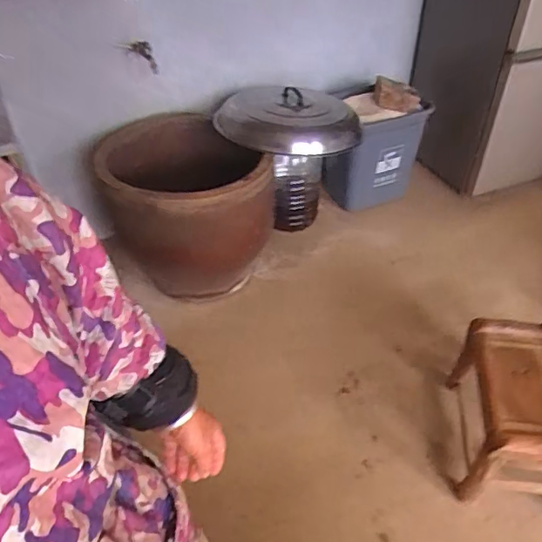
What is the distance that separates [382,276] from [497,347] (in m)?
0.620

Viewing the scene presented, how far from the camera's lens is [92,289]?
400 millimetres

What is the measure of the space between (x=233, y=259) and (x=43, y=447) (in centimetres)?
134.5

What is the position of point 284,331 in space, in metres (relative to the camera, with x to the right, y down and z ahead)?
(0.046, 0.205, 1.705)

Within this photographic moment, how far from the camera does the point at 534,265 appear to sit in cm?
190.6

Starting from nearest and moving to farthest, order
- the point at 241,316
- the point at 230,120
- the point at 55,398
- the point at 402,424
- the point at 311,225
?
the point at 55,398 < the point at 402,424 < the point at 230,120 < the point at 241,316 < the point at 311,225

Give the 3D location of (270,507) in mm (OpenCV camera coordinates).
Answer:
(-1, 601, 1279)

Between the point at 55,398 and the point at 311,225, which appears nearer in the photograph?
the point at 55,398

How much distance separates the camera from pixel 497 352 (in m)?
1.265

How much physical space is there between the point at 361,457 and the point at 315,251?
829 millimetres

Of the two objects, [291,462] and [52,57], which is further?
[52,57]

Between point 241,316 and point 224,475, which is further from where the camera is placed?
point 241,316

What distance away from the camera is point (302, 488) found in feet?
4.278

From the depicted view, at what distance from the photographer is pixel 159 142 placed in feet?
5.456

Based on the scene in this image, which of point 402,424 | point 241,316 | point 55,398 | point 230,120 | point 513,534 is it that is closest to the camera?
point 55,398

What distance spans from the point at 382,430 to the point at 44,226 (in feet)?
4.208

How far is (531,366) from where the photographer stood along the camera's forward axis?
4.028 feet

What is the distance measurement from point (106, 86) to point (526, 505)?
1.635 meters

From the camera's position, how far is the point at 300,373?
5.141ft

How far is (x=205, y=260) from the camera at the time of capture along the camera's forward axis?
1.534 m

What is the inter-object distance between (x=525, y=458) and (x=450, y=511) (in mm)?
289

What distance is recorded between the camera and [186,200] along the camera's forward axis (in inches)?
53.46

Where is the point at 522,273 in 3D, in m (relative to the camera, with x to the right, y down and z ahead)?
(0.940, 0.008, 1.883)
